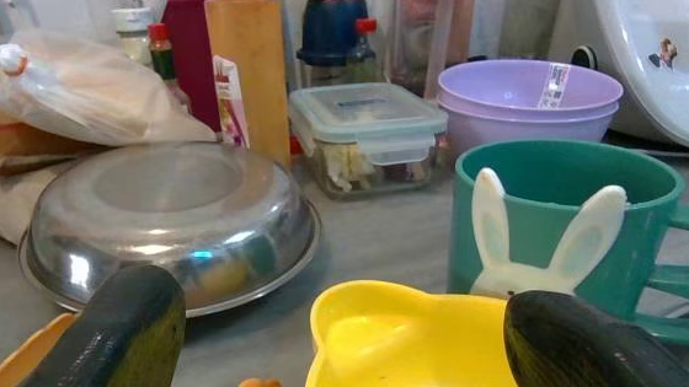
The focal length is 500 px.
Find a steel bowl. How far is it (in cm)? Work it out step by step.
Location: (215, 214)
Endpoints: (28, 229), (319, 229)
Size in pixels = 319 - 28 = 291 px
True size ~ 15.6 cm
Depth = focal length * true size / size in pixels = 500 * 15.6 / 291 = 26.8 cm
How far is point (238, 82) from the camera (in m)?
0.34
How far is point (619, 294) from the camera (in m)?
0.18
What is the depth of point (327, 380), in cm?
16.6
